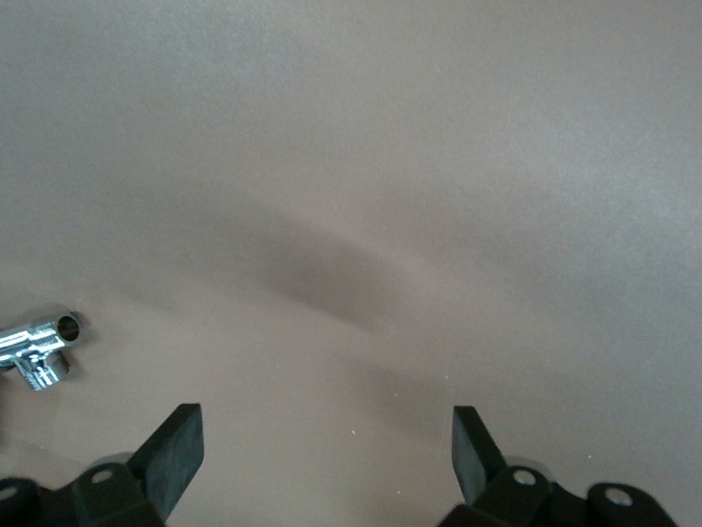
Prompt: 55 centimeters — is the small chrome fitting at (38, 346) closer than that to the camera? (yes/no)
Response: Yes.

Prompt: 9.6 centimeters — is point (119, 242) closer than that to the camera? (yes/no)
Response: No.

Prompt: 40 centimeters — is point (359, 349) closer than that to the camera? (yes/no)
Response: Yes.

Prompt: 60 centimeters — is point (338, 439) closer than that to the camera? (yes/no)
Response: Yes.

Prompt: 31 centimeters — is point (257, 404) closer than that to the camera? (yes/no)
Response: Yes.

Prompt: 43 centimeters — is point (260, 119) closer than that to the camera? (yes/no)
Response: Yes.

